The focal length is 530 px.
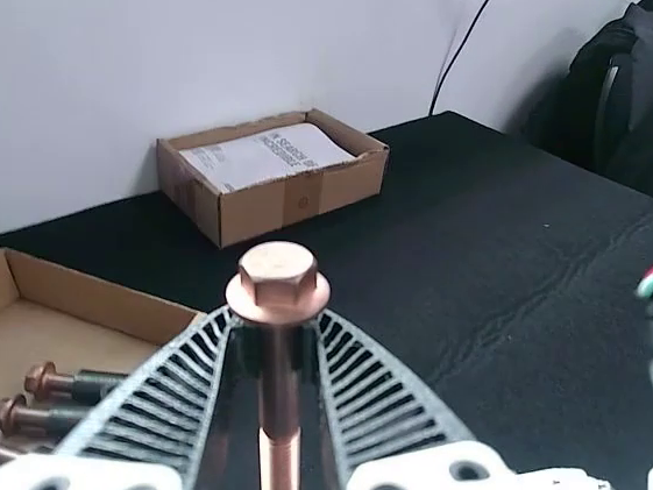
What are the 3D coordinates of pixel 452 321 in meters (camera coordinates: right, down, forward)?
(0.114, 0.070, 0.486)

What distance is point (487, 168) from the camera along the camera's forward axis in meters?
0.807

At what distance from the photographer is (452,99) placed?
0.949 meters

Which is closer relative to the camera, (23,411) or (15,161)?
(23,411)

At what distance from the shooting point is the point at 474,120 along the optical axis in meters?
1.037

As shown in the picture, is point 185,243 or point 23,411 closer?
point 23,411

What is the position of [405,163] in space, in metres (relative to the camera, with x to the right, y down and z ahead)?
(0.117, -0.120, 0.778)

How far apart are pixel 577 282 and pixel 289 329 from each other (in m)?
0.537

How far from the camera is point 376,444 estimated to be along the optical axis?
87 millimetres

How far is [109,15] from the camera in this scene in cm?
48.7

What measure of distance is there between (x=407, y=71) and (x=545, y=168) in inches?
10.48

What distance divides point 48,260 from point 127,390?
0.440m

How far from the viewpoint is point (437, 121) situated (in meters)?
0.957

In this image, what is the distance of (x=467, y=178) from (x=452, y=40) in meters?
0.258

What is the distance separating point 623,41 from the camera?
1.010 meters

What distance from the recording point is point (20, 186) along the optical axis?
0.506 metres

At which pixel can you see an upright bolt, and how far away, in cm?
(277,370), 12.6 cm
